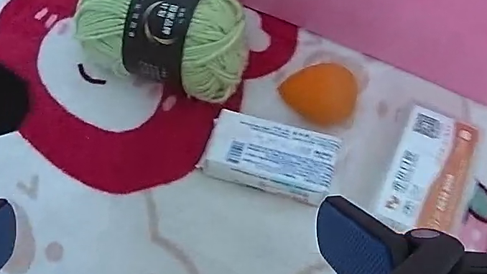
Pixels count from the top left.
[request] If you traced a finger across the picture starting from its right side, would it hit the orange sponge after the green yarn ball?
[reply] no
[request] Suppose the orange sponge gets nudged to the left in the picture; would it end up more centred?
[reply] yes
